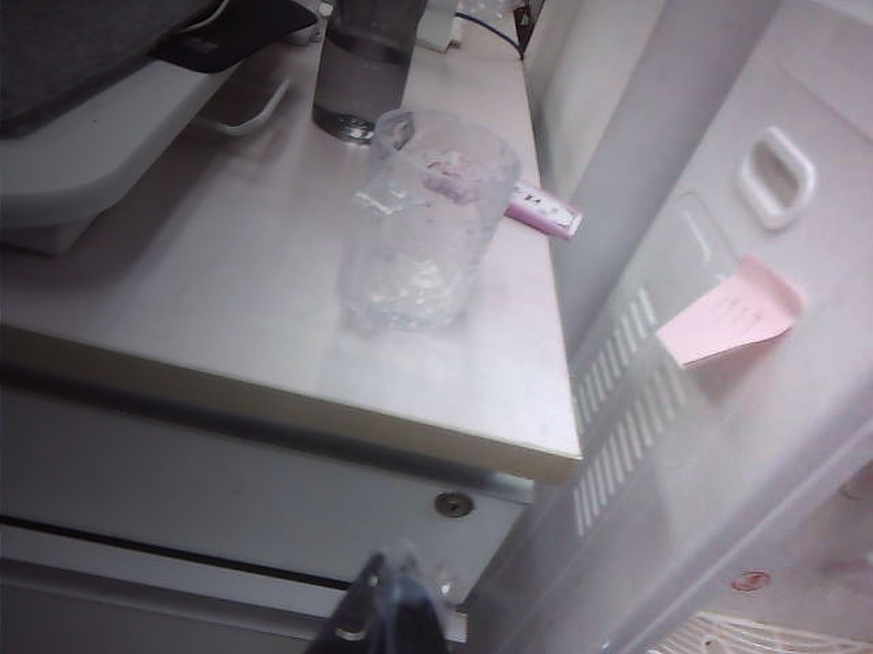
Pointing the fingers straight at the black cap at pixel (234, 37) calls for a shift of 0.14 meters left and 0.05 meters up.
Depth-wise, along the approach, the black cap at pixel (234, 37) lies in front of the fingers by 0.41 meters.
